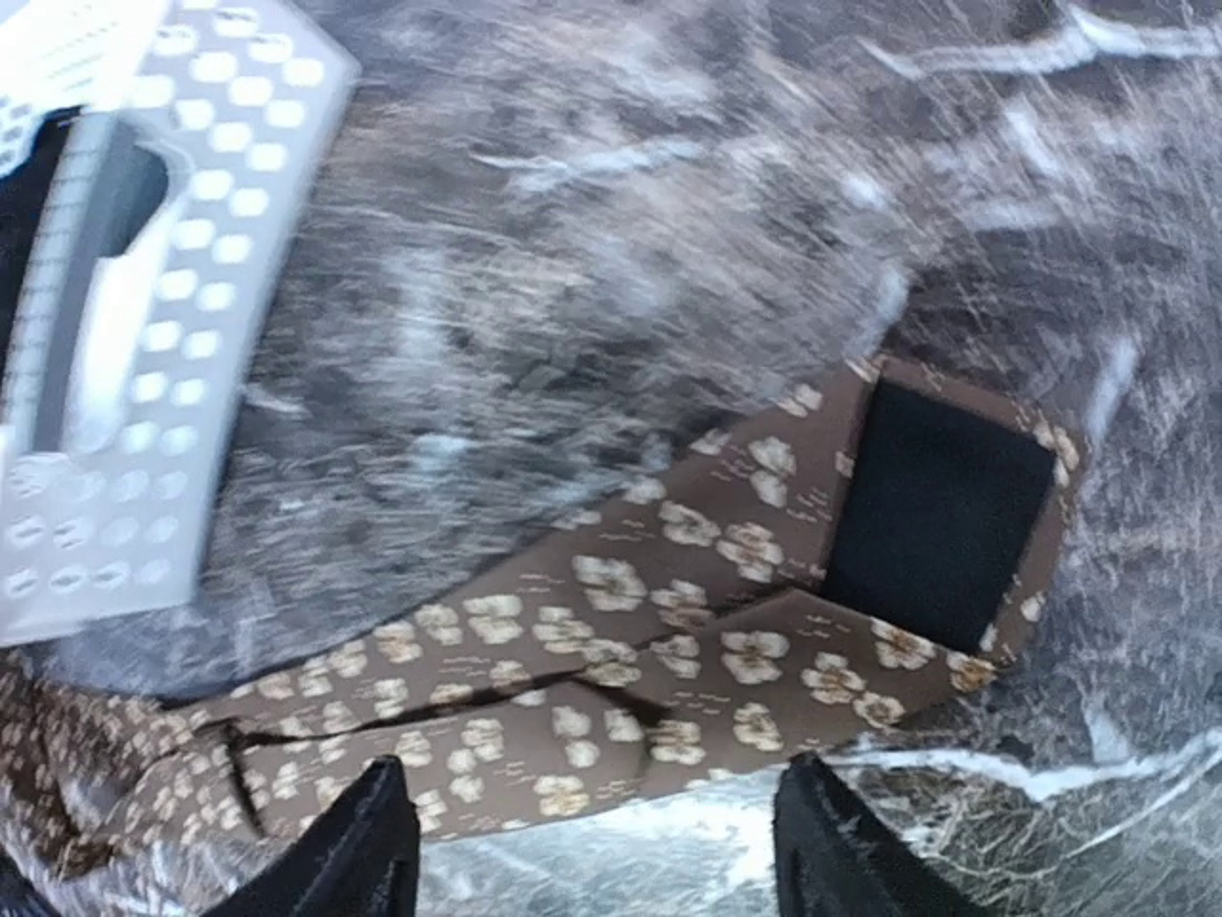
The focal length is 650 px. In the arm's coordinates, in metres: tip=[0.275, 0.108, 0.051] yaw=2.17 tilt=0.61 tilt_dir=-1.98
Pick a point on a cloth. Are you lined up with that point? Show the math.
Cloth: pixel (655, 650)
Going straight down, the gripper lands at: (663, 714)
Offset right in the picture ~ -0.003 m
Offset up in the picture ~ 0.014 m
Picture right, in the arm's axes = (cos(yaw), sin(yaw)) = (cos(2.17), sin(2.17)) = (-0.564, 0.826)
Picture up, in the arm's axes = (-sin(yaw), cos(yaw)) = (-0.826, -0.564)
Move = offset right * picture right + offset up * picture up = -0.003 * (-0.564, 0.826) + 0.014 * (-0.826, -0.564) = (-0.010, -0.010) m
Goal = tip + move = (0.275, 0.108) + (-0.010, -0.010) = (0.265, 0.098) m
Distance to move = sqrt((-0.010)**2 + (-0.010)**2) = 0.014 m
Lined up (within 0.02 m)? 0.014 < 0.02, so yes
